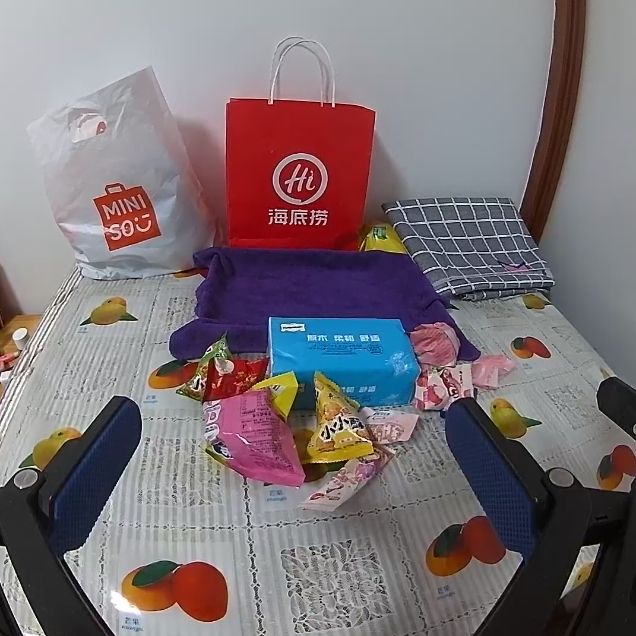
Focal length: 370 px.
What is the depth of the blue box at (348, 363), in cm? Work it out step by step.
Physical size ≈ 15.0 cm
Endpoints: (270, 363), (417, 363)
Size in pixels = 417 - 270 = 147 px
Depth = focal length * physical size / size in pixels = 370 * 15.0 / 147 = 37.8 cm
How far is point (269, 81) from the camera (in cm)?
54.0
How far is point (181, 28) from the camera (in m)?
0.459
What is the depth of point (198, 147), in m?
0.587
